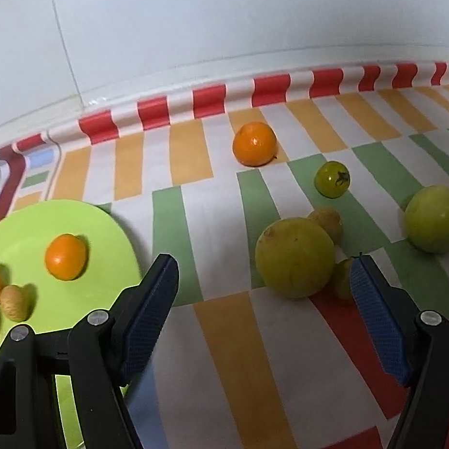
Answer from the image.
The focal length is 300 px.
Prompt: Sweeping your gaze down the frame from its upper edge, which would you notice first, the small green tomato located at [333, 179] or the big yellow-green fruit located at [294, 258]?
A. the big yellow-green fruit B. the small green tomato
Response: B

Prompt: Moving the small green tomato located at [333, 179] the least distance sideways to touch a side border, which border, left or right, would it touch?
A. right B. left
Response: A

